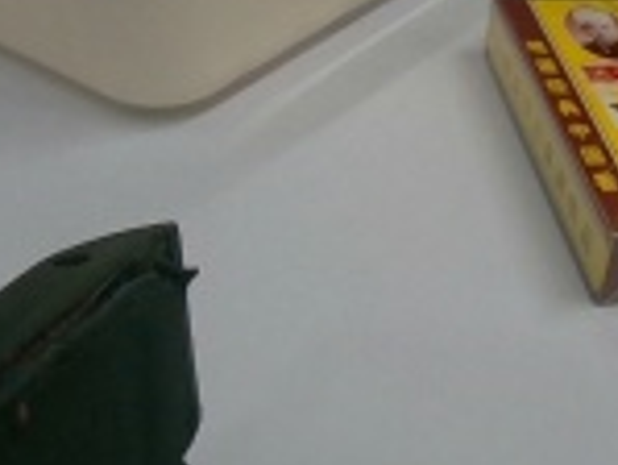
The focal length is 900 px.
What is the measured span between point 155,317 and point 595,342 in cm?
14.4

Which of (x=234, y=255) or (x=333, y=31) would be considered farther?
(x=333, y=31)

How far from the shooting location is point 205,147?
26.4 cm

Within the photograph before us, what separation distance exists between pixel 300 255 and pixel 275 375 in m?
0.038

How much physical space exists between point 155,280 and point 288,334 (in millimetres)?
123

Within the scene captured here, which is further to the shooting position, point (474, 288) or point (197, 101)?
point (197, 101)

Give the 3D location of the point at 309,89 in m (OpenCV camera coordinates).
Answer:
(0.001, -0.044, 0.287)

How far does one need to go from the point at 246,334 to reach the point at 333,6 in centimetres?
13.1

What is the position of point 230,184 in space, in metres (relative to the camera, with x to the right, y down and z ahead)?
(-0.020, -0.013, 0.253)

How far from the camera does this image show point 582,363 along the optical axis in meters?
0.202

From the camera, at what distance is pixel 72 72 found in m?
0.278

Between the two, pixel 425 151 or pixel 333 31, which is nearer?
pixel 425 151

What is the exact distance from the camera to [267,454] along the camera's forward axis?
188 mm

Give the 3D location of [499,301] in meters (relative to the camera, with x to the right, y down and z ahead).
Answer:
(0.047, 0.017, 0.218)

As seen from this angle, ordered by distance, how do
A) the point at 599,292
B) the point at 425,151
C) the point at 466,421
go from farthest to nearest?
the point at 425,151 > the point at 599,292 > the point at 466,421

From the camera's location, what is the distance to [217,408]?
197mm

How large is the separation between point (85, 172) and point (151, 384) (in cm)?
17.6

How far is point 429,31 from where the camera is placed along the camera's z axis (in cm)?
31.5

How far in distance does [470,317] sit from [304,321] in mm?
39

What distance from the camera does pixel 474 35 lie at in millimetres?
313

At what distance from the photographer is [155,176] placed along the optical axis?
255 millimetres

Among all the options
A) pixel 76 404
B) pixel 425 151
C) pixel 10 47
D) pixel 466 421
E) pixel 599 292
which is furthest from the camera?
pixel 10 47

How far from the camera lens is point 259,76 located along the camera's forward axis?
0.957ft
